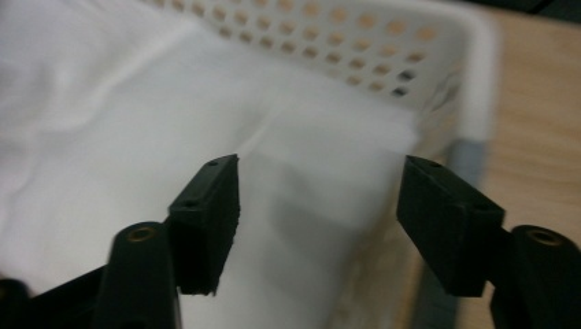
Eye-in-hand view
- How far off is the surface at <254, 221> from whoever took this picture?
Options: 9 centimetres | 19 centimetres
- 19 centimetres
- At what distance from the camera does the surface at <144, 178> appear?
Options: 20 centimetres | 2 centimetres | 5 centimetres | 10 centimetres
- 20 centimetres
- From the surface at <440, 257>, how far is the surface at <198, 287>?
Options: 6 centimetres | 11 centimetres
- 6 centimetres
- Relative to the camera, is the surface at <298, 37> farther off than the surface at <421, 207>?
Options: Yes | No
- Yes
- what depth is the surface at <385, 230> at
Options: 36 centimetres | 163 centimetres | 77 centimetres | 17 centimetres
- 17 centimetres
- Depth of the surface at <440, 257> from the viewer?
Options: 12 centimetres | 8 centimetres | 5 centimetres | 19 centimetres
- 8 centimetres
